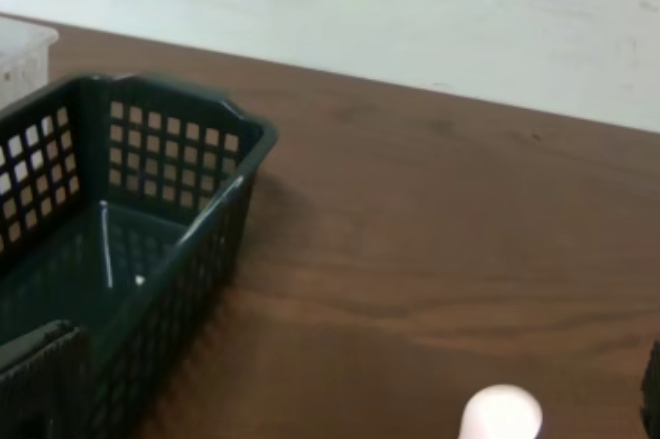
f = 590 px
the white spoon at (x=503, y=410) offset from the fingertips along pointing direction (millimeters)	140
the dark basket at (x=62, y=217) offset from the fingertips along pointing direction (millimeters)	228
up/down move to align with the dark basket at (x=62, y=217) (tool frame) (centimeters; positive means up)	-10
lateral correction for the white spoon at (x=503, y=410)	right
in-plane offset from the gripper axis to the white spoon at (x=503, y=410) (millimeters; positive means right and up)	68, -161
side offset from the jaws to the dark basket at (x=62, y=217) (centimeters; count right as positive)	-18
